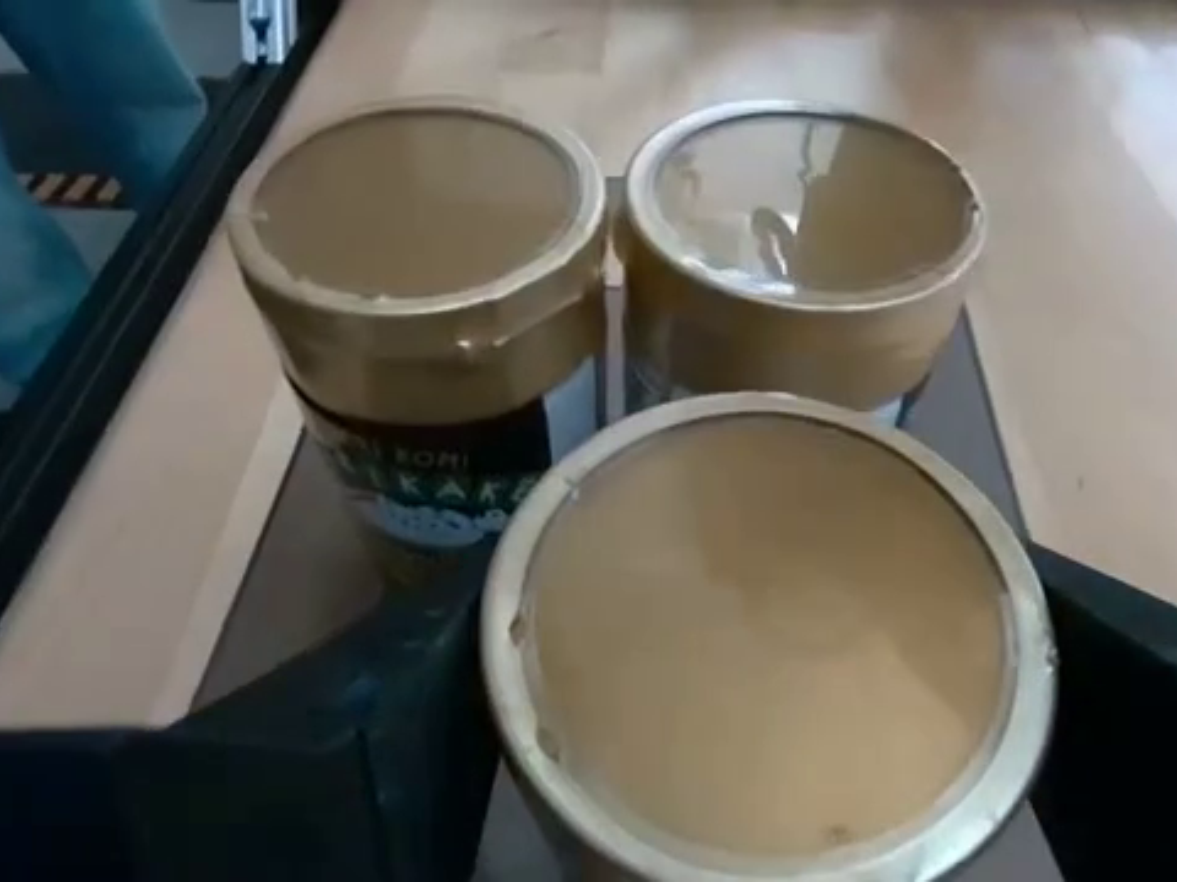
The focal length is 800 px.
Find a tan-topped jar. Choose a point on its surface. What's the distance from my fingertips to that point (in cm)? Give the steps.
Where the fingertips would meet: pixel (734, 571), depth ≈ 10.9 cm
Tan-topped jar: pixel (418, 221), depth ≈ 12.7 cm
Forward = object depth − fingertip depth = 12.7 − 10.9 = 1.8 cm
Right of the fingertips ≈ -4.9 cm
Down from the fingertips ≈ -5.3 cm
Total distance = √(forward² + right² + down²) = √(1.8² + (-4.9)² + (-5.3)²) = 7.4 cm
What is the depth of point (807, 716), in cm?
7.6
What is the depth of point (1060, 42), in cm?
41.9
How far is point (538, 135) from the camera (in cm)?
13.5
